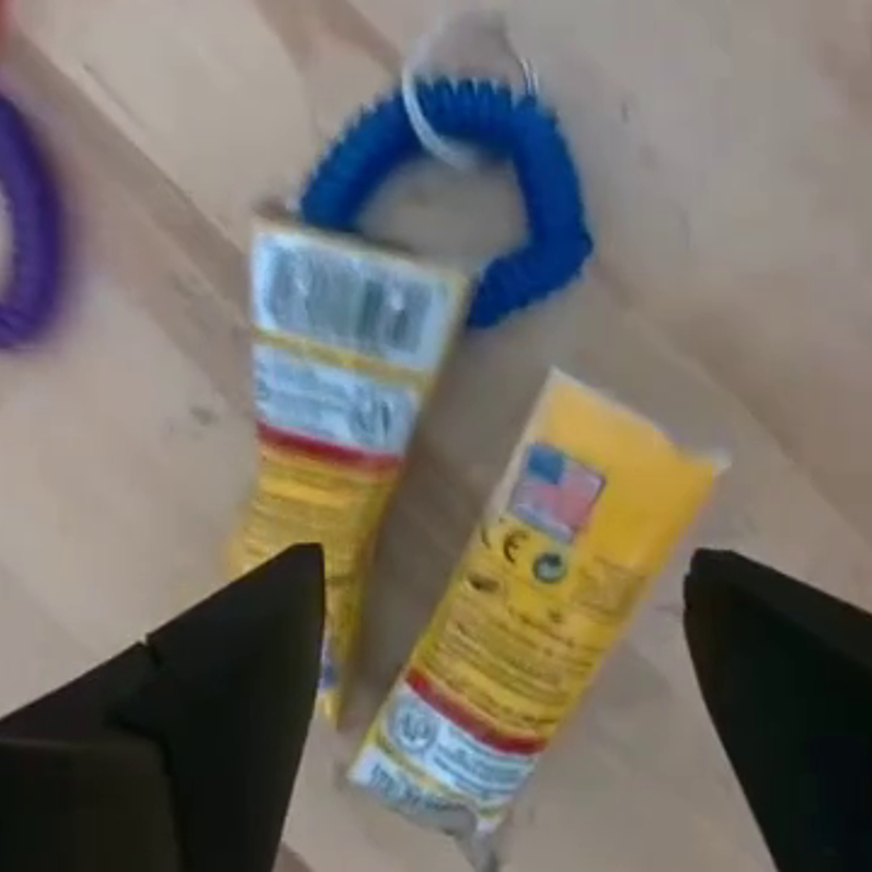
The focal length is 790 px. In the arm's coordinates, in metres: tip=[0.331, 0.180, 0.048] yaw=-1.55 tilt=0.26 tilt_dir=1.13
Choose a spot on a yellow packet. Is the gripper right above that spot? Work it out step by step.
Yellow packet: at (601, 488)
Spot straight below the gripper: (523, 515)
Offset right in the image ≈ 0.012 m
Offset up in the image ≈ 0.005 m
Image right, in the arm's axes = (cos(yaw), sin(yaw)) = (cos(-1.55), sin(-1.55)) = (0.021, -1.000)
Image up, in the arm's axes = (-sin(yaw), cos(yaw)) = (1.000, 0.021)
Move = offset right × image right + offset up × image up = 0.012 × (0.021, -1.000) + 0.005 × (1.000, 0.021) = (0.005, -0.012) m
New position = tip + move = (0.331, 0.180) + (0.005, -0.012) = (0.336, 0.168) m
Length of the move = √(0.005² + (-0.012)²) = 0.013 m
Lined up (within 0.02 m)? 0.013 < 0.02, so yes
